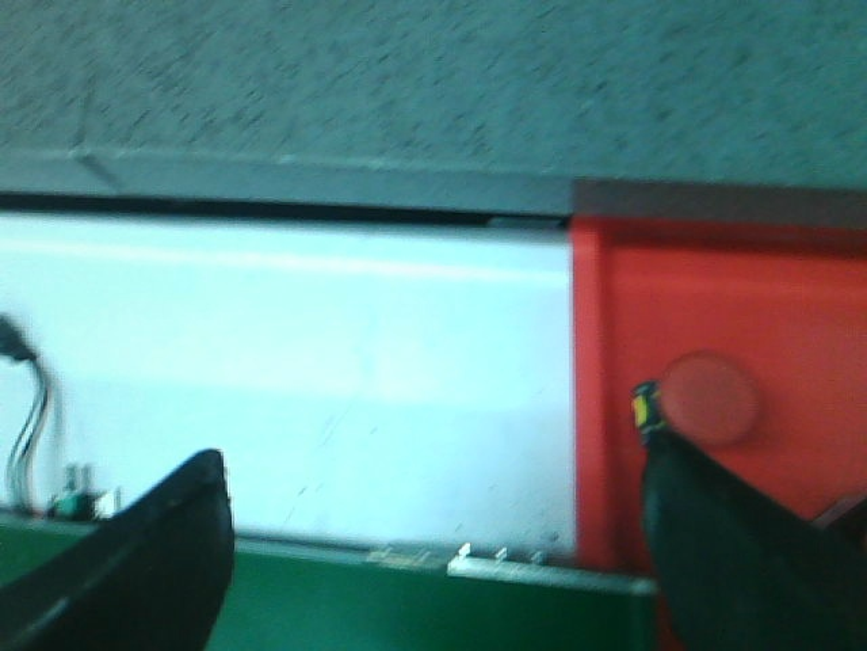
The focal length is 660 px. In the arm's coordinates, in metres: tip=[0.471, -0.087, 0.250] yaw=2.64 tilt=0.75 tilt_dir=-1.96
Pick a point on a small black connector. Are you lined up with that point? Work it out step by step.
Small black connector: pixel (19, 346)
Spot straight below the gripper: (489, 544)
Offset right in the image: about -0.251 m
Offset up in the image: about 0.112 m
Image right, in the arm's axes = (cos(yaw), sin(yaw)) = (cos(2.64), sin(2.64)) = (-0.877, 0.481)
Image up, in the arm's axes = (-sin(yaw), cos(yaw)) = (-0.481, -0.877)
Move = offset right * image right + offset up * image up = -0.251 * (-0.877, 0.481) + 0.112 * (-0.481, -0.877) = (0.166, -0.219) m
Goal = tip + move = (0.471, -0.087) + (0.166, -0.219) = (0.637, -0.306) m
Distance to move = sqrt(0.166^2 + (-0.219)^2) = 0.275 m
Lined up (within 0.02 m)? 0.275 >= 0.02, so no
